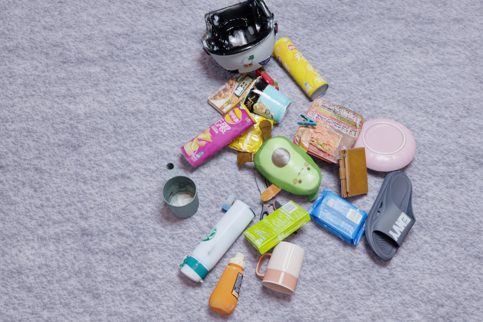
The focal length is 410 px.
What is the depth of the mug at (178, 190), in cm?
105.7
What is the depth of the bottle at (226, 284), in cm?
99.8
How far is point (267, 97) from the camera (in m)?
1.151
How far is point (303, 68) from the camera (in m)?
1.252
